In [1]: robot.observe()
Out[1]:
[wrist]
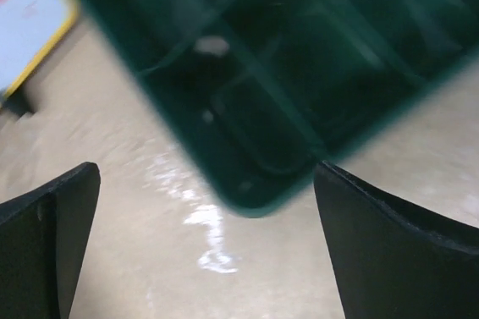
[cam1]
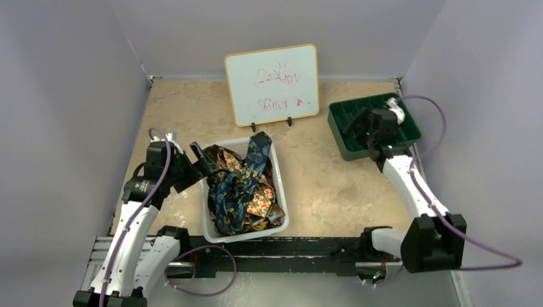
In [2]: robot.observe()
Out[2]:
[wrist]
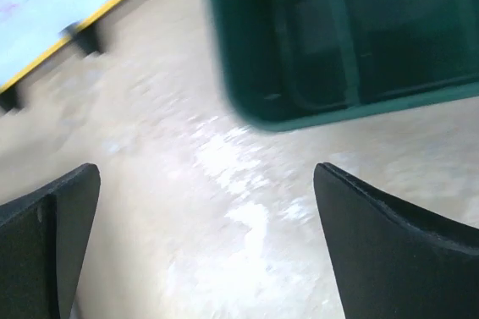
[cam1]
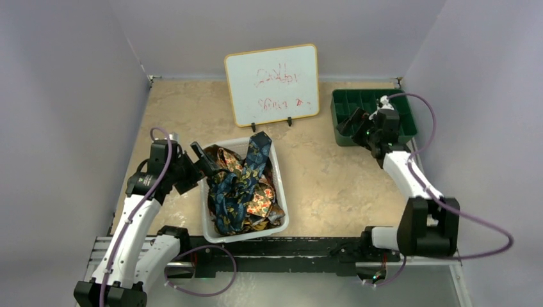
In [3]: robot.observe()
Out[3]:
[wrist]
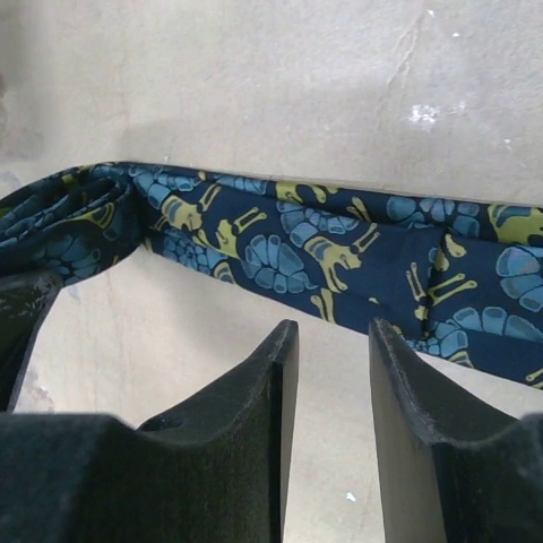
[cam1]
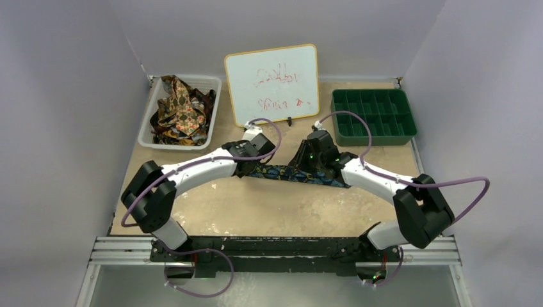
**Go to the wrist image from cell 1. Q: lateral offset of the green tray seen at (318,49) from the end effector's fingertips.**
8.1 centimetres to the right

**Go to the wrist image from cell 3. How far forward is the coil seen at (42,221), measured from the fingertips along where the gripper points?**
8.6 centimetres

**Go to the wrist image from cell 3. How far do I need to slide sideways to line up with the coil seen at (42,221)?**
14.0 centimetres to the left

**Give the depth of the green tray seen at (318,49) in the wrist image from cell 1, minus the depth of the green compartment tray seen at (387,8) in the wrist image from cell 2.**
3.9 centimetres

